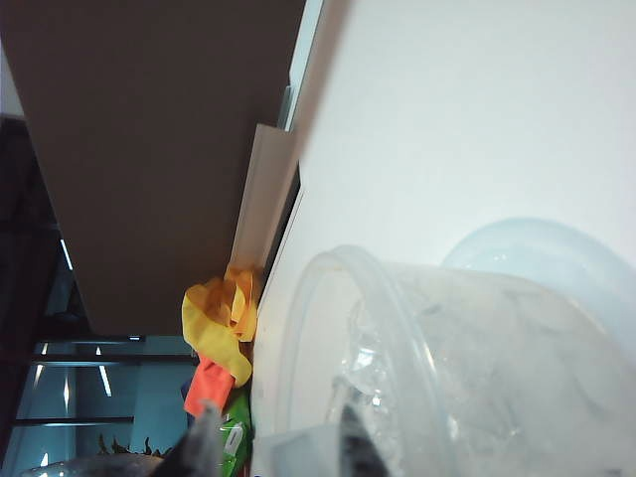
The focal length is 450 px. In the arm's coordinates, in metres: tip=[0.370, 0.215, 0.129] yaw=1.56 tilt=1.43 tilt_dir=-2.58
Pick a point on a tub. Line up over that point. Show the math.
Tub: pixel (417, 348)
Spot straight below the gripper: (500, 422)
Error right in the picture ≈ 0.011 m (measured parallel to the ground, though from here the point appears left of the landing spot)
Error up in the picture ≈ 0.013 m
Picture right, in the arm's axes = (cos(yaw), sin(yaw)) = (cos(1.56), sin(1.56)) = (0.011, 1.000)
Picture up, in the arm's axes = (-sin(yaw), cos(yaw)) = (-1.000, 0.011)
Move = error right · picture right + error up · picture up = 0.011 · (0.011, 1.000) + 0.013 · (-1.000, 0.011) = (-0.013, 0.011) m
New position = tip + move = (0.370, 0.215) + (-0.013, 0.011) = (0.357, 0.226) m
Distance to move = √((-0.013)² + 0.011²) = 0.017 m
Lined up before the move (within 0.02 m)? 0.017 < 0.02, so yes
